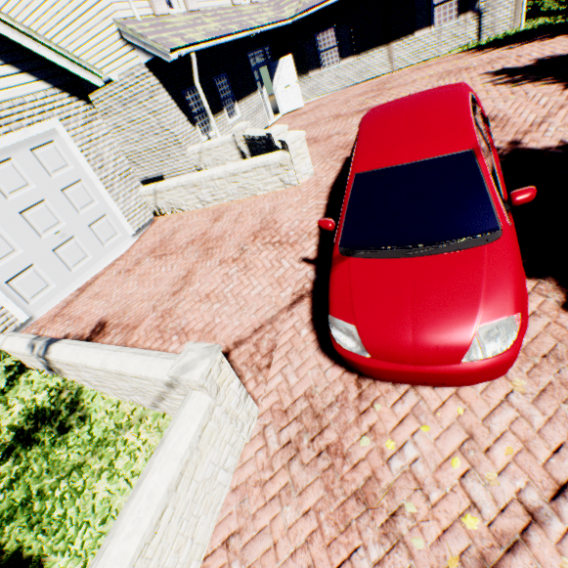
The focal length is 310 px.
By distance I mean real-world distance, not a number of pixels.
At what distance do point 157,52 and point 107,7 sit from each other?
167 centimetres

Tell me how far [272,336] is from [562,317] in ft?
11.2

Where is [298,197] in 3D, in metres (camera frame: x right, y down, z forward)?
(0.30, -1.80, 6.68)

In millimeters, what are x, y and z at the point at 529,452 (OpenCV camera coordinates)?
(2161, 1489, 2774)

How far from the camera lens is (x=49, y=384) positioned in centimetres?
527

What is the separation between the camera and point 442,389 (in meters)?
3.36

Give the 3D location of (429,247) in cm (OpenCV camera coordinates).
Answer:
(151, -37, 332)

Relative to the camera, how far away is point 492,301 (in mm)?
2848

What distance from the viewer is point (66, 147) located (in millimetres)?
7230

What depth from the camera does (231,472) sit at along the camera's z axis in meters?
3.51

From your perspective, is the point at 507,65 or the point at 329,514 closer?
the point at 329,514

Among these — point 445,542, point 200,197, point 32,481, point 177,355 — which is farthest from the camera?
point 200,197

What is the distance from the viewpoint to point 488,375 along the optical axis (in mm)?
2926

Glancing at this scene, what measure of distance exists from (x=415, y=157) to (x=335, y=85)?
15.7 m

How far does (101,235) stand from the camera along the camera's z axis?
7873 mm

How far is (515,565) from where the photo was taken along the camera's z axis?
2.35 meters

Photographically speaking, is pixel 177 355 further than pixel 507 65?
No

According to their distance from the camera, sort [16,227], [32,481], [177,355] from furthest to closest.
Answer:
[16,227] > [32,481] > [177,355]

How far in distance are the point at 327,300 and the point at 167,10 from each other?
11.3 metres

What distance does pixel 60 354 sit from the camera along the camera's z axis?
4560 mm

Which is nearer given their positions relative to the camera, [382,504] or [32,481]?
[382,504]

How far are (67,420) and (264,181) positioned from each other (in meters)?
5.93

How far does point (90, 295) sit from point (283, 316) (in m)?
4.96
